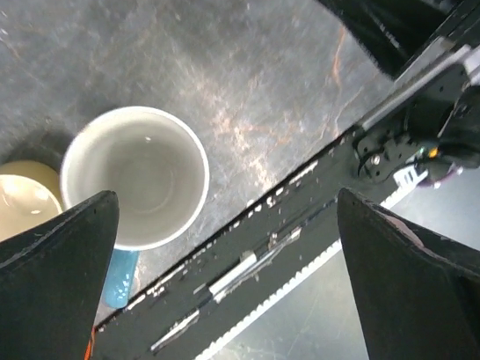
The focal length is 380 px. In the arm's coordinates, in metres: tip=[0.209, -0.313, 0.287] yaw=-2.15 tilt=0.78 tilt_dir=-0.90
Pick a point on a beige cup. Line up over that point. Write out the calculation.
Beige cup: pixel (9, 202)
Spot straight below the gripper: (151, 131)
Error right in the picture ~ -0.141 m
Error up in the picture ~ -0.064 m
Picture right, in the arm's axes = (cos(yaw), sin(yaw)) = (cos(-2.15), sin(-2.15)) = (-0.547, -0.837)
Picture up, in the arm's axes = (-sin(yaw), cos(yaw)) = (0.837, -0.547)
Move = error right * picture right + error up * picture up = -0.141 * (-0.547, -0.837) + (-0.064) * (0.837, -0.547) = (0.024, 0.153) m
Goal = tip + move = (0.209, -0.313) + (0.024, 0.153) = (0.233, -0.160) m
Length of the move = sqrt(0.024**2 + 0.153**2) = 0.155 m
Lined up already (within 0.02 m)? 0.155 >= 0.02, so no
